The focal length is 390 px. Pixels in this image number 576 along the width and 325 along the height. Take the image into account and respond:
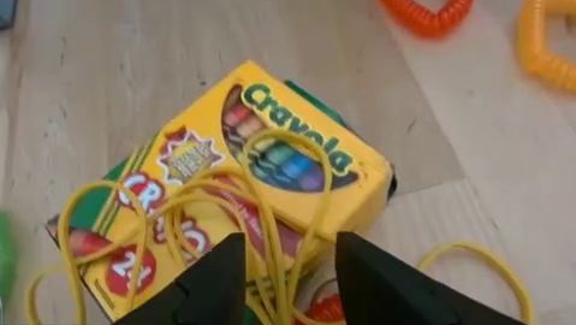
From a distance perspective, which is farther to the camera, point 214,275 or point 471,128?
point 471,128

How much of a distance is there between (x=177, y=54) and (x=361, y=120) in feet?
0.33

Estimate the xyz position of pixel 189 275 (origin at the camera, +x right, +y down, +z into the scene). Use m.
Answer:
(-0.019, 0.022, 0.074)

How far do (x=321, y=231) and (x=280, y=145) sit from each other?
0.113 feet

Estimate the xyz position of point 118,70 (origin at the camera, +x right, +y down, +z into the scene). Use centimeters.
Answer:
(-8.8, -4.8, 19.4)

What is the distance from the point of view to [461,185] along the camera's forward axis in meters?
0.15

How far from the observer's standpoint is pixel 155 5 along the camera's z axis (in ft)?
0.71

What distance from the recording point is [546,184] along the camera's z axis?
0.15 meters

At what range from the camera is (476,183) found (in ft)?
0.50

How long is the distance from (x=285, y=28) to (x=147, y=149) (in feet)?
0.33

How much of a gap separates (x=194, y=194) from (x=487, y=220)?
0.11m

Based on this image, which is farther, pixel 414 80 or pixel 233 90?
pixel 414 80

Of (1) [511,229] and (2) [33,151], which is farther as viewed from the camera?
(2) [33,151]

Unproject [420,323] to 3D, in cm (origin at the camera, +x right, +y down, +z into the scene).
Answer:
(2.1, 2.6, 6.2)

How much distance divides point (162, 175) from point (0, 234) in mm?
79

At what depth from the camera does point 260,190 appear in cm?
12.7

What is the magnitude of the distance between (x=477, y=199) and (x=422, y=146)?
29 mm

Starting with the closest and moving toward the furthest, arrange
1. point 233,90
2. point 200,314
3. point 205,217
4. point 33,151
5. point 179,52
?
1. point 200,314
2. point 205,217
3. point 233,90
4. point 33,151
5. point 179,52

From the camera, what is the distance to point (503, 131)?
0.539 feet

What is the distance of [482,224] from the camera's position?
146 mm

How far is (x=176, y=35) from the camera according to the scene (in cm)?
20.4

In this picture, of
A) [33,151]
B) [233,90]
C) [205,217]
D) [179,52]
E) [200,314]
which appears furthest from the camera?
[179,52]

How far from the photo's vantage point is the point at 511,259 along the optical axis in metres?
0.14
